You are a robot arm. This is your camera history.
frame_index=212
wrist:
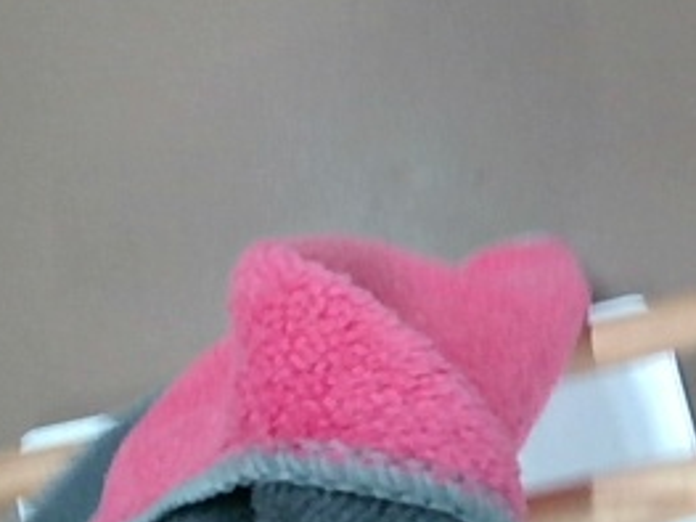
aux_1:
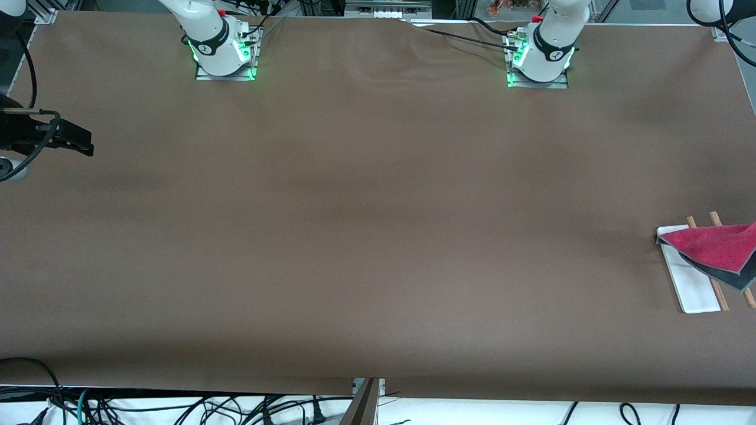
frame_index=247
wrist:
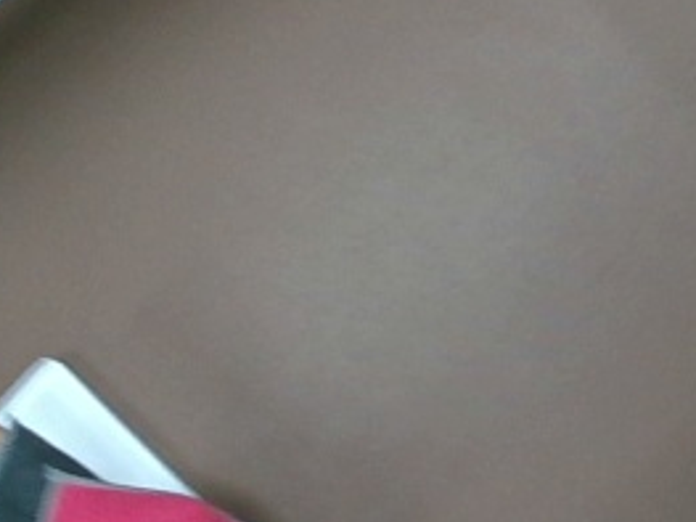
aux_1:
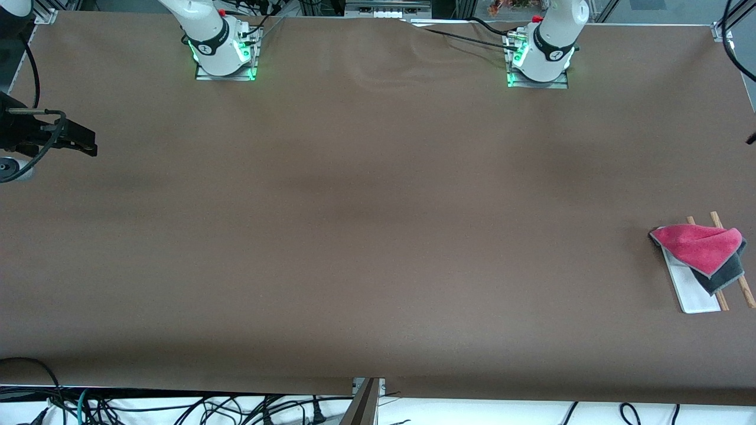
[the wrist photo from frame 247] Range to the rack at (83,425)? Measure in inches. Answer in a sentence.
The range from the camera to the rack at (83,425) is 25.6in.

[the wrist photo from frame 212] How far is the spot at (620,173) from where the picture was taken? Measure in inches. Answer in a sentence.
The camera is separated from the spot at (620,173) by 14.3in.

